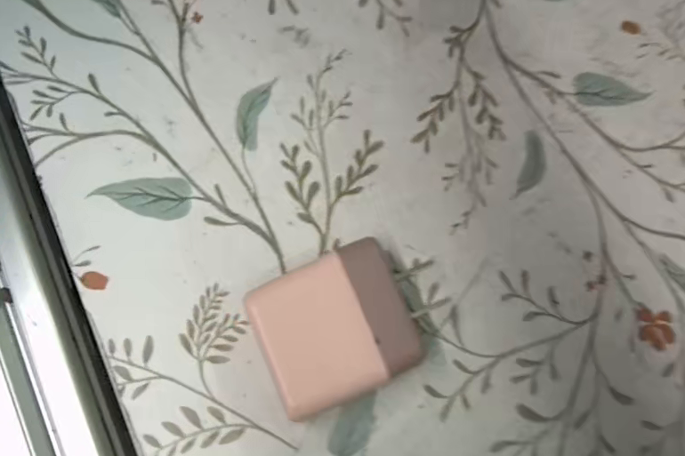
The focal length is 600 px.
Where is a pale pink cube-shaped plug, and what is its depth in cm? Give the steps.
Location: (334, 327)
Edge pixels: (266, 359), (402, 298)
Size in pixels = sqrt((402 - 266)^2 + (359 - 298)^2) = 149 px
Actual size ≈ 4.4 cm
Depth = focal length * actual size / size in pixels = 600 * 4.4 / 149 = 17.7 cm
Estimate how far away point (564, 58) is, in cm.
24.0
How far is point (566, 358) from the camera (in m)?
0.214
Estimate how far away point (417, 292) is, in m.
0.214
